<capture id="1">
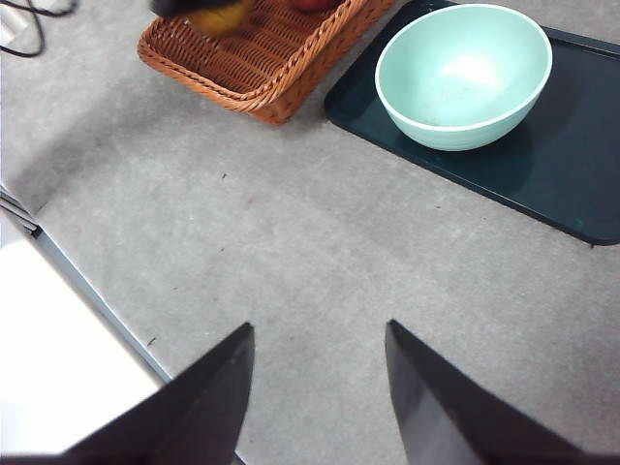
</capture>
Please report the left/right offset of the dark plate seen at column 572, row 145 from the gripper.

The horizontal offset in the image from the tool tip to the dark plate seen at column 572, row 145 is 7.3 inches right.

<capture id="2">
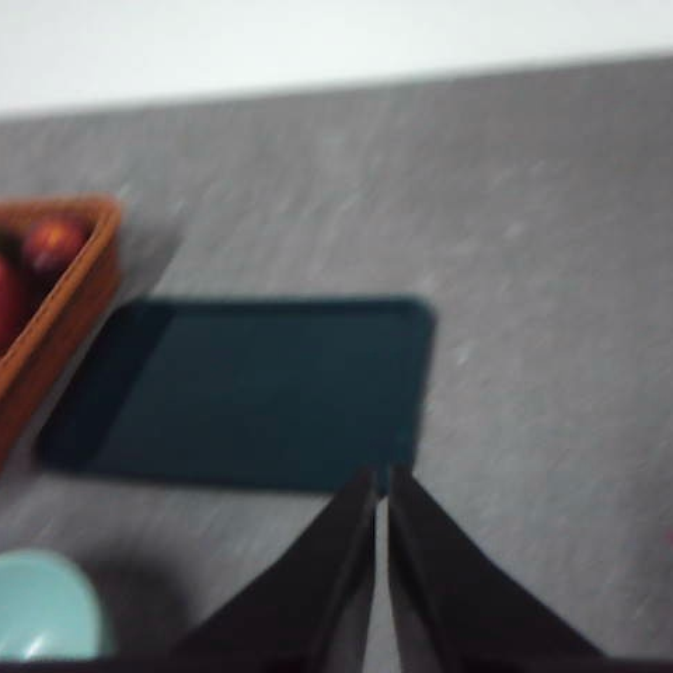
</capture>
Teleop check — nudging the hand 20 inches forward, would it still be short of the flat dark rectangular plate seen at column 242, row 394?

no

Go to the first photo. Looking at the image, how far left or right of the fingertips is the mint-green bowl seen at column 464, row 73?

Centering the tool tip on the mint-green bowl seen at column 464, row 73 calls for a sideways translation of 4.8 inches right.

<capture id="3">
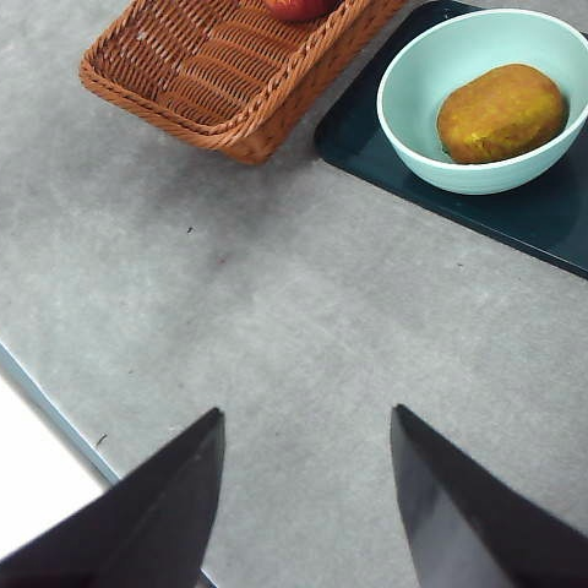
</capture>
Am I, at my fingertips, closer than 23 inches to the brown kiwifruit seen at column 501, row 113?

yes

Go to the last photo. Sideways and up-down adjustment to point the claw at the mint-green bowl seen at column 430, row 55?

Lining up the fingers on the mint-green bowl seen at column 430, row 55 means moving them 3.1 inches right and 3.3 inches up.

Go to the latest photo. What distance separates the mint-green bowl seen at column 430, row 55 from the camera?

Seen from the camera, the mint-green bowl seen at column 430, row 55 lies at a depth of 13.9 inches.

